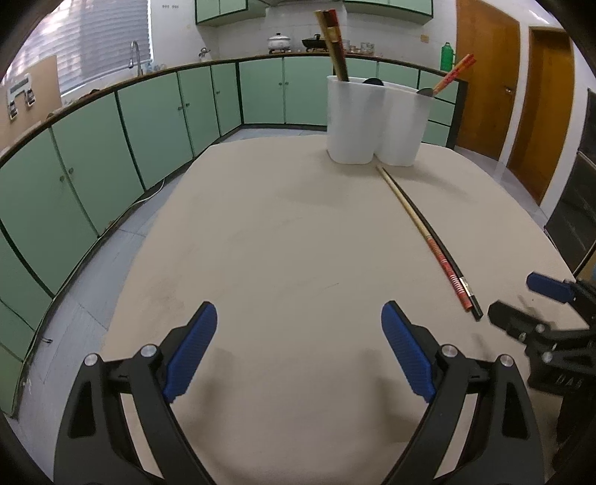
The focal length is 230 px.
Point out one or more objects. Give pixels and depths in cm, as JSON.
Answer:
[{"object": "counter", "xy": [284, 231], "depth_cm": 21.5}]

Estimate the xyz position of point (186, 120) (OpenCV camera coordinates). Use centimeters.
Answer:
(-80.1, -87.7, 130.5)

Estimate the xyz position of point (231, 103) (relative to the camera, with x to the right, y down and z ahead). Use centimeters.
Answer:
(-64.7, -133.6, 179.7)

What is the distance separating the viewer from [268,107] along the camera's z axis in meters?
1.934

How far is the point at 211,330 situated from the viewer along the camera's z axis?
0.349 ft

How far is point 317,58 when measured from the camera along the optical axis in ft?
4.875

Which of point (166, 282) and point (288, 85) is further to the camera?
point (288, 85)

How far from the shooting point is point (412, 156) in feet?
1.004

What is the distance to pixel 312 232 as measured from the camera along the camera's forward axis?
0.212m

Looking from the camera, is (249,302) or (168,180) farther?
(168,180)

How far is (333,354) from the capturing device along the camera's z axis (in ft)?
0.434

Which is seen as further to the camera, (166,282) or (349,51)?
(349,51)

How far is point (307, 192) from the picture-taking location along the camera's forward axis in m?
0.262

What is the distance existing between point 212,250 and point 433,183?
1.001 ft

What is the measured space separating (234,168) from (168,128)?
1.313 m

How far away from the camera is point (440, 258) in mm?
182

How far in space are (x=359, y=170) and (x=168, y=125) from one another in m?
1.437

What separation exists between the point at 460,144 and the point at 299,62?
2.006 m
